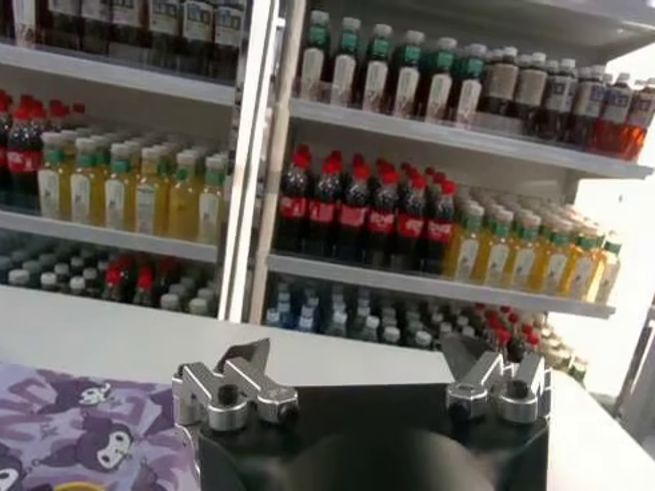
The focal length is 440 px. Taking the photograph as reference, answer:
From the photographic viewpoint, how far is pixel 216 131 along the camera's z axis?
1341 mm

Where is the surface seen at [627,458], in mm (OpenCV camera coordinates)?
(280, 198, 394)

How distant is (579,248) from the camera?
41.75 inches

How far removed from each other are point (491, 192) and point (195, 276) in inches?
35.32

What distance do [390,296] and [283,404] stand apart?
1180mm

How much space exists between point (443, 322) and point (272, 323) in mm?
471

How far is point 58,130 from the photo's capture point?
1087 millimetres

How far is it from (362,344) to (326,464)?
0.401m

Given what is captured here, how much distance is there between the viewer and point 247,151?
88.9 centimetres

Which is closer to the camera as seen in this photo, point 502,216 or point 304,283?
point 502,216

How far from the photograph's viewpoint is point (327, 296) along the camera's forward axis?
1251 mm

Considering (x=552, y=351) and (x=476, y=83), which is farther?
(x=552, y=351)

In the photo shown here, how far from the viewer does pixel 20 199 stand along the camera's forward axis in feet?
3.444

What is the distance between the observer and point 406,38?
3.280 feet

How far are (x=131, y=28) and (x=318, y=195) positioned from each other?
1.803ft

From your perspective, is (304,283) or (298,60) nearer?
(298,60)

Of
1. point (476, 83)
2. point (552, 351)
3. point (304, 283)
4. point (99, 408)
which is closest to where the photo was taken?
point (99, 408)

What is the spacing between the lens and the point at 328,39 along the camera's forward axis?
1.010 m

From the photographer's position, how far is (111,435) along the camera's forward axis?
0.976 ft

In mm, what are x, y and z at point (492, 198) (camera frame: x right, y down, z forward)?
(461, -131, 1212)

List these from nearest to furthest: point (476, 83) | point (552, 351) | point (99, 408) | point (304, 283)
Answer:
point (99, 408)
point (476, 83)
point (552, 351)
point (304, 283)

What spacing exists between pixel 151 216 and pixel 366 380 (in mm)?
768

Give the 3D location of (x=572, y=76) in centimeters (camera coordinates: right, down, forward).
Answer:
(57.0, -39.1, 100.0)
